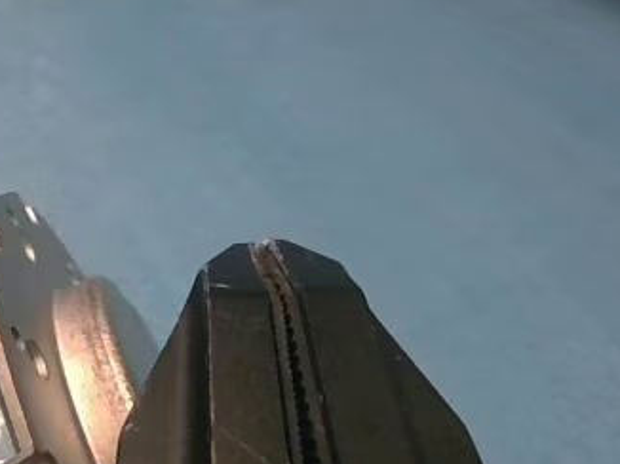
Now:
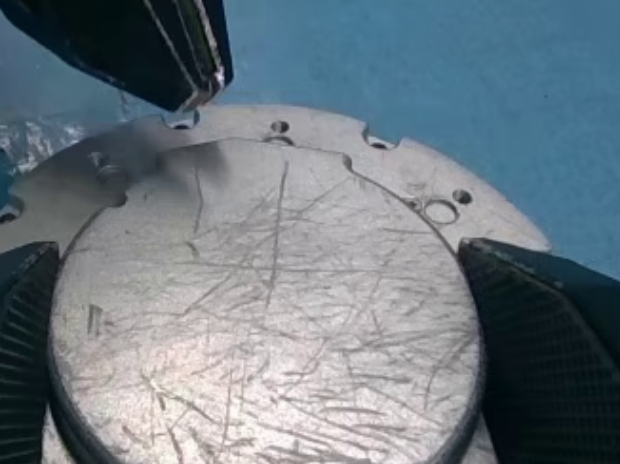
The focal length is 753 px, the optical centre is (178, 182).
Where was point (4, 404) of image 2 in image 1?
on the gripper
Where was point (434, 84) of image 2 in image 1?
hidden
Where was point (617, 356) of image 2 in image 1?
on the gripper
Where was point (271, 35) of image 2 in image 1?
hidden
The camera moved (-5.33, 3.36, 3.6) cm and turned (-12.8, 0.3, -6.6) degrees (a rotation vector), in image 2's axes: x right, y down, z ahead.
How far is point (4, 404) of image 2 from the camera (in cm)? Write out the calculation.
In image 1: it moves with the camera, so can't triangulate
Depth by eye: about 7.7 cm
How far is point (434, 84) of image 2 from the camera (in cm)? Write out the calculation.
In image 1: hidden, so can't triangulate
Depth by eye: about 19.7 cm
